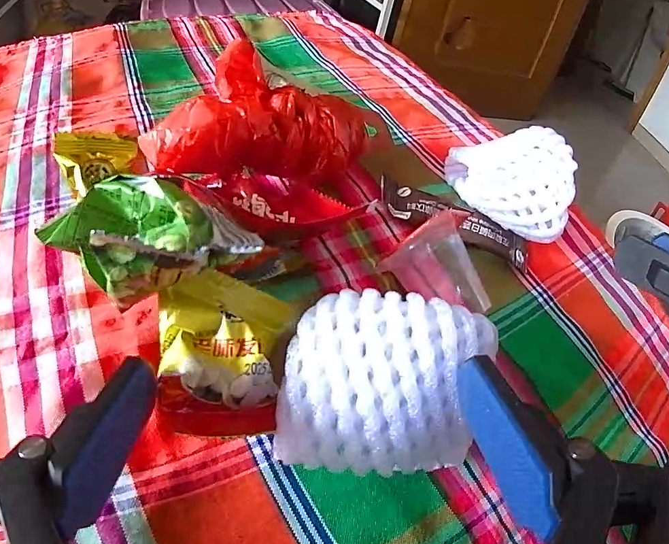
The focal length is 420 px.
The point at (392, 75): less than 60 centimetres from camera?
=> Yes
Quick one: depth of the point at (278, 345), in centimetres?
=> ~11.8 centimetres
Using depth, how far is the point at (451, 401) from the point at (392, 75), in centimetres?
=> ~29.6 centimetres
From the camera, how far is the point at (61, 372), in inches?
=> ~4.8 inches
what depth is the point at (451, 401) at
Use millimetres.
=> ~115 millimetres
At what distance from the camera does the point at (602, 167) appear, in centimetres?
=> ~154.2 centimetres
